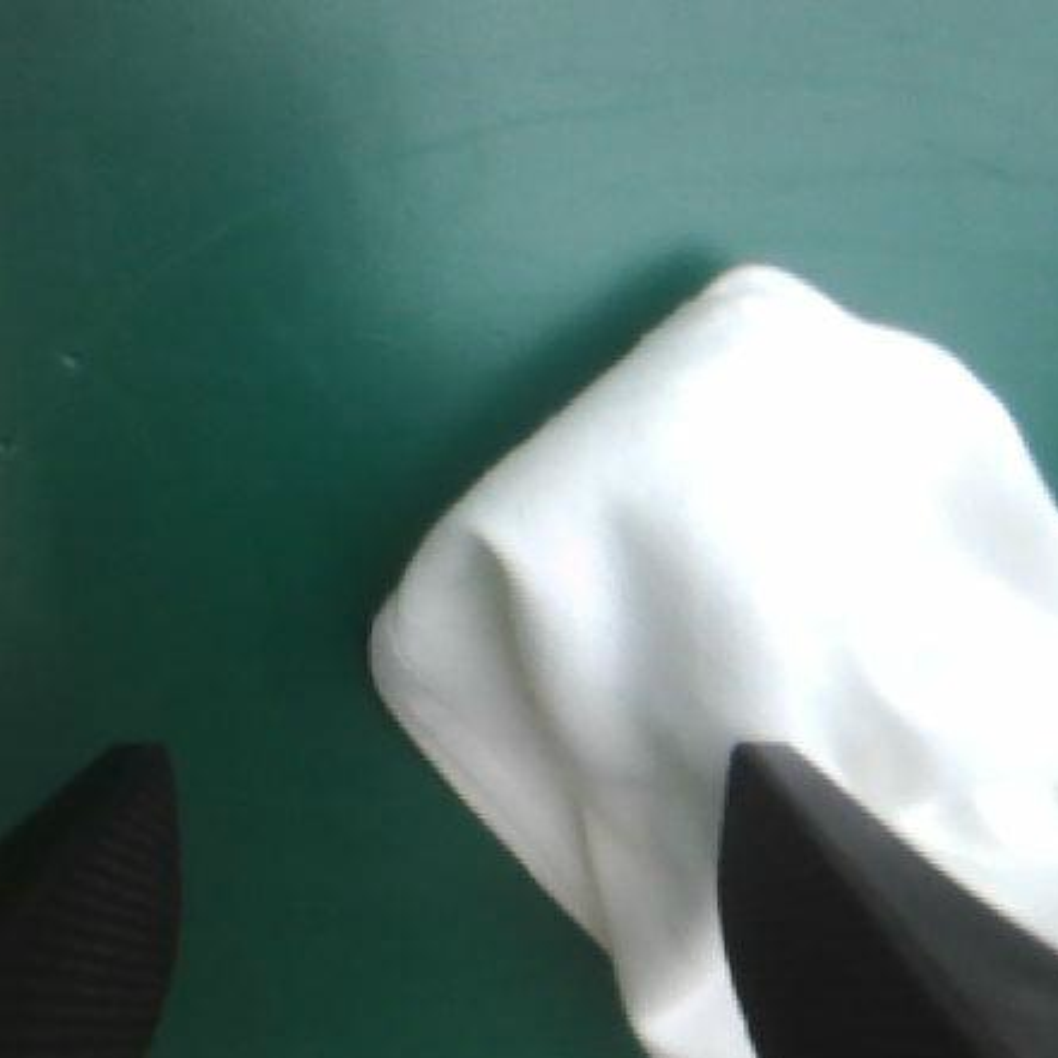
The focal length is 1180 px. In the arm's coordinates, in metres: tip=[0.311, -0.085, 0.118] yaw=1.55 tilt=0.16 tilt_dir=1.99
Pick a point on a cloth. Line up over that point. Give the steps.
Cloth: pixel (989, 701)
Where the gripper would land: (421, 684)
Error right in the picture ≈ 0.075 m
Error up in the picture ≈ -0.006 m
Picture right, in the arm's axes = (cos(yaw), sin(yaw)) = (cos(1.55), sin(1.55)) = (0.021, 1.000)
Picture up, in the arm's axes = (-sin(yaw), cos(yaw)) = (-1.000, 0.021)
Move = error right × picture right + error up × picture up = 0.075 × (0.021, 1.000) + (-0.006) × (-1.000, 0.021) = (0.008, 0.075) m
Target = tip + move = (0.311, -0.085) + (0.008, 0.075) = (0.319, -0.010) m
Length of the move = √(0.008² + 0.075²) = 0.075 m
Lined up already (within 0.02 m)? 0.075 ≥ 0.02, so no
